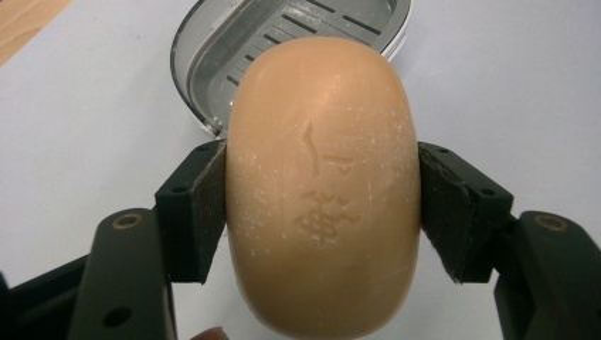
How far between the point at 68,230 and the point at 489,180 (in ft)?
0.73

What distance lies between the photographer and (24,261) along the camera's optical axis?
0.602 feet

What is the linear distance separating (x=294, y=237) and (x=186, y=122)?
0.479ft

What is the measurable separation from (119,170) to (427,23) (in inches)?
8.81

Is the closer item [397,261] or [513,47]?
[397,261]

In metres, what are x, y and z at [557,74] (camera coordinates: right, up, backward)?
(0.170, 0.063, -0.202)

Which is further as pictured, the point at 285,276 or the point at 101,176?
the point at 101,176

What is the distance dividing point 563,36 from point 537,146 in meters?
0.08

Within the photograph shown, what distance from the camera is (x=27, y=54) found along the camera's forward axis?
0.20 m

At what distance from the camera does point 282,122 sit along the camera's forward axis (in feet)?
0.28

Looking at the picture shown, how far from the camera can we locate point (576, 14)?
20.8cm

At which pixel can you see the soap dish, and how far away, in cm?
[228,64], 17.1 cm

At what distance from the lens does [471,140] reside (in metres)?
0.20

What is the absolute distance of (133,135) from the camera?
7.73 inches

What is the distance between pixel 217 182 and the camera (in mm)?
89

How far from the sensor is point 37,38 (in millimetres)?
207

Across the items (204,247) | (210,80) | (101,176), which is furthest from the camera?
(101,176)

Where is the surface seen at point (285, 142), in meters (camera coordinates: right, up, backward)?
(-0.004, 0.007, -0.083)
